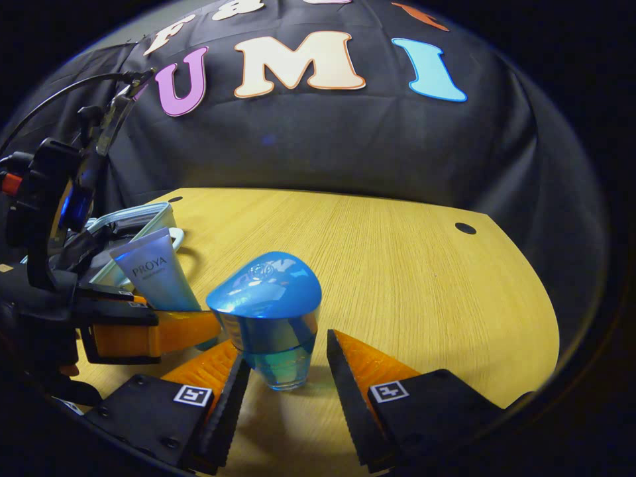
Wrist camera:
depth to the blue-capped bottle @ 270,318: 7.0 cm
closer: point 454,305 or point 211,238: point 454,305
point 364,291 observed depth: 25.3 cm
Distance (the blue-capped bottle @ 270,318, point 211,238): 35.9 cm
deeper object, point 393,167 vs point 390,276: point 393,167
